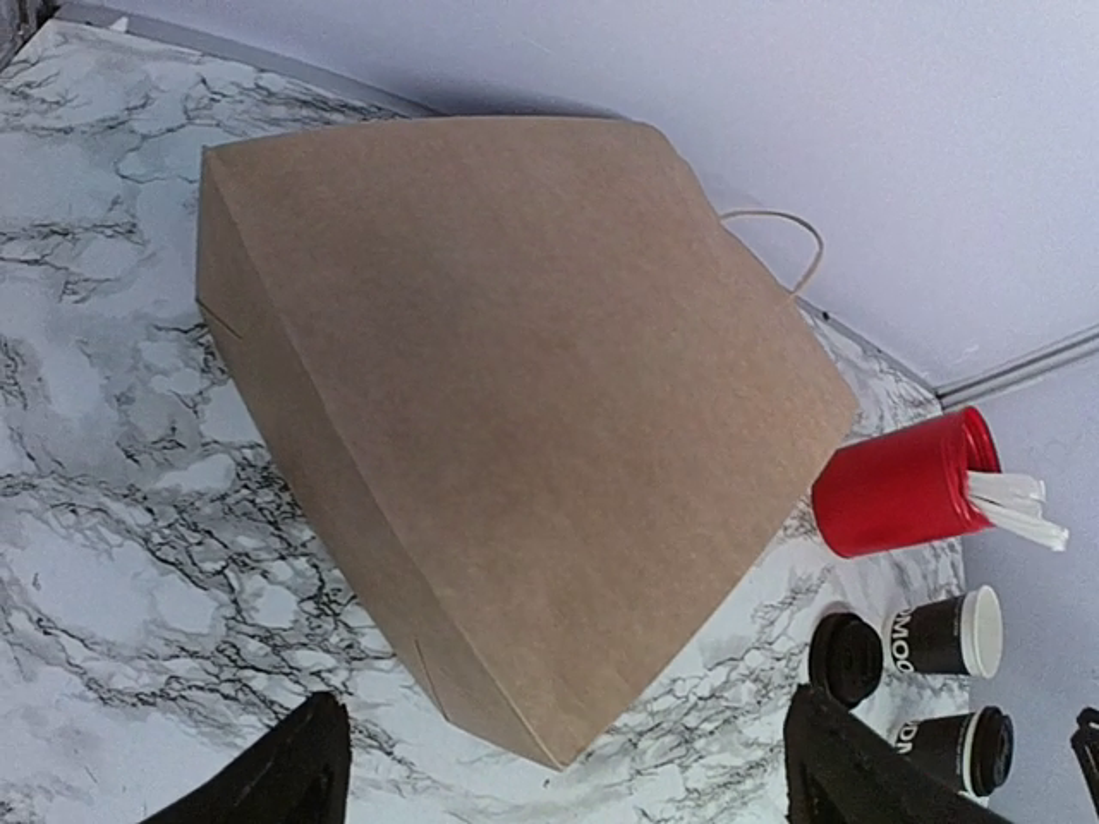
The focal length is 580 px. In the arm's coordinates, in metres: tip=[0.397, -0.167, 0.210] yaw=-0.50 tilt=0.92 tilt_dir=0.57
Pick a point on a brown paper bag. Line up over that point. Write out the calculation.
Brown paper bag: at (543, 404)
Spot straight below the gripper: (343, 652)
Gap right in the image ≈ 0.050 m
Gap up in the image ≈ 0.103 m
Image right, in the arm's axes = (cos(yaw), sin(yaw)) = (cos(-0.50), sin(-0.50)) = (0.878, -0.479)
Image up, in the arm's axes = (-sin(yaw), cos(yaw)) = (0.479, 0.878)
Move = gap right × image right + gap up × image up = 0.050 × (0.878, -0.479) + 0.103 × (0.479, 0.878) = (0.093, 0.066) m
New position = tip + move = (0.397, -0.167) + (0.093, 0.066) = (0.490, -0.101) m
Length of the move = √(0.093² + 0.066²) = 0.114 m
Already lined up (within 0.02 m)? 0.114 ≥ 0.02, so no
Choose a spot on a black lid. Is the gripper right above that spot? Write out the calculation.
Black lid: at (845, 651)
Spot straight below the gripper: (343, 652)
Gap right in the image ≈ 0.391 m
Gap up in the image ≈ -0.022 m
Image right, in the arm's axes = (cos(yaw), sin(yaw)) = (cos(-0.50), sin(-0.50)) = (0.878, -0.479)
Image up, in the arm's axes = (-sin(yaw), cos(yaw)) = (0.479, 0.878)
Move = gap right × image right + gap up × image up = 0.391 × (0.878, -0.479) + (-0.022) × (0.479, 0.878) = (0.333, -0.207) m
New position = tip + move = (0.397, -0.167) + (0.333, -0.207) = (0.730, -0.374) m
Length of the move = √(0.333² + (-0.207)²) = 0.392 m
Lined up (within 0.02 m)? 0.392 ≥ 0.02, so no
